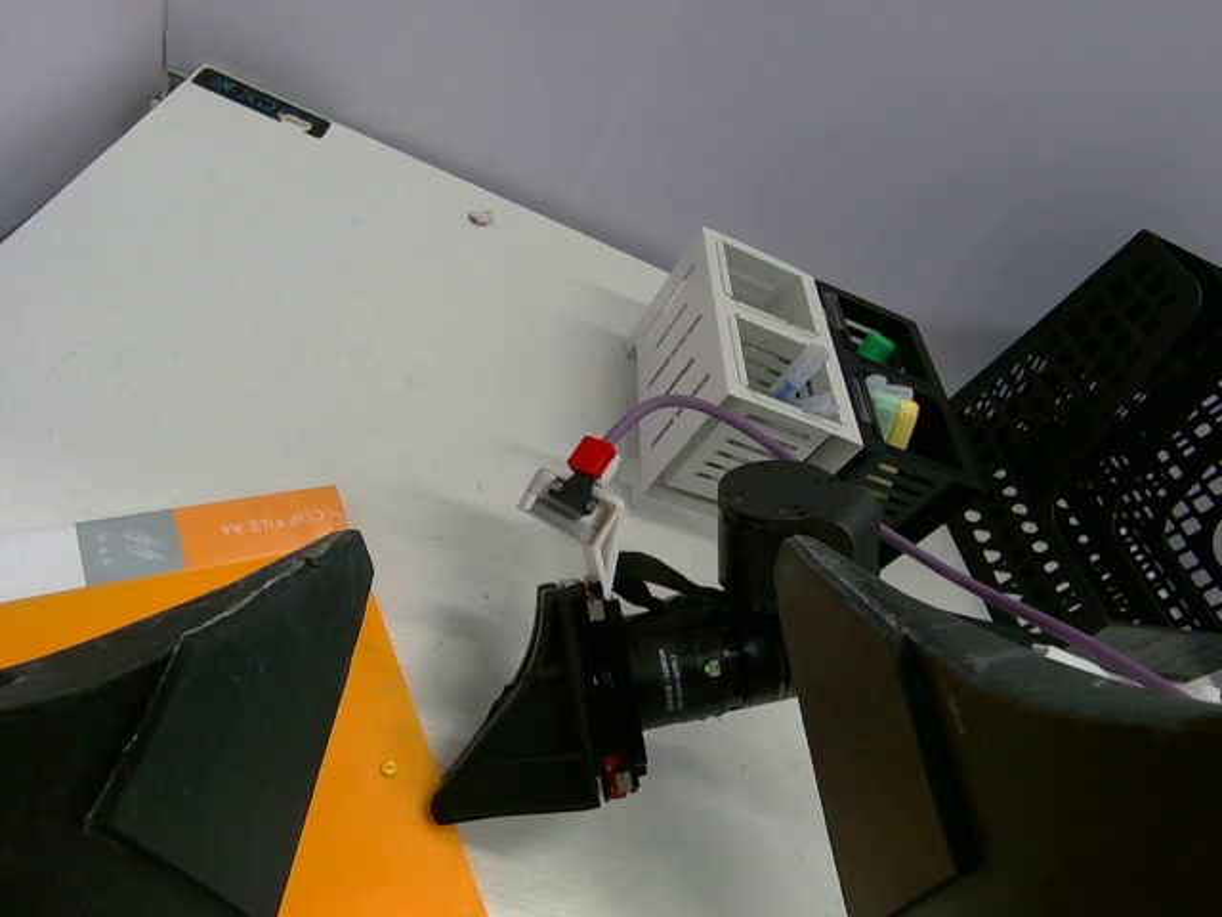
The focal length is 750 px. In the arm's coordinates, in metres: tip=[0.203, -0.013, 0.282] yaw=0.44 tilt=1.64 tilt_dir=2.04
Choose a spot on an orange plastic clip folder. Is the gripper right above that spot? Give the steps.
Orange plastic clip folder: pixel (375, 854)
Spot straight below the gripper: (315, 884)
Error right in the image ≈ 0.023 m
Error up in the image ≈ 0.014 m
Image right, in the arm's axes = (cos(yaw), sin(yaw)) = (cos(0.44), sin(0.44)) = (0.905, 0.426)
Image up, in the arm's axes = (-sin(yaw), cos(yaw)) = (-0.426, 0.905)
Move = error right × image right + error up × image up = 0.023 × (0.905, 0.426) + 0.014 × (-0.426, 0.905) = (0.015, 0.022) m
New position = tip + move = (0.203, -0.013) + (0.015, 0.022) = (0.218, 0.009) m
Distance to move = √(0.015² + 0.022²) = 0.027 m
Lined up (within 0.02 m)? 0.027 ≥ 0.02, so no
